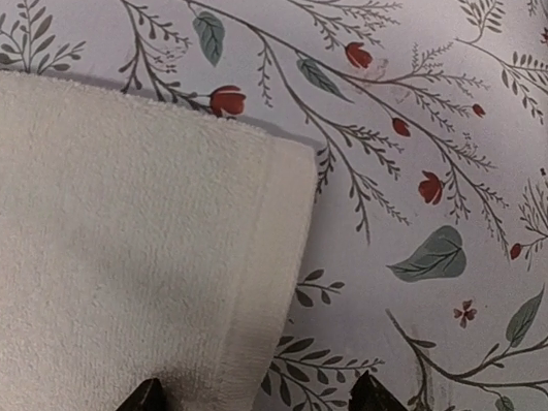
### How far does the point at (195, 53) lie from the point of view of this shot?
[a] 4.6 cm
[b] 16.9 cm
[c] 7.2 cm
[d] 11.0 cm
d

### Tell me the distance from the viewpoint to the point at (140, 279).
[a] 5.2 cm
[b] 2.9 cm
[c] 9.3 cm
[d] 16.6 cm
c

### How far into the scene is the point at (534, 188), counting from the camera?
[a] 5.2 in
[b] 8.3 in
a

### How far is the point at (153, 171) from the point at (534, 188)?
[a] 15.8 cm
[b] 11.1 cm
a

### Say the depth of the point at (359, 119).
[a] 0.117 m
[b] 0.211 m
a

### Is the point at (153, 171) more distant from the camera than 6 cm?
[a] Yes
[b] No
a

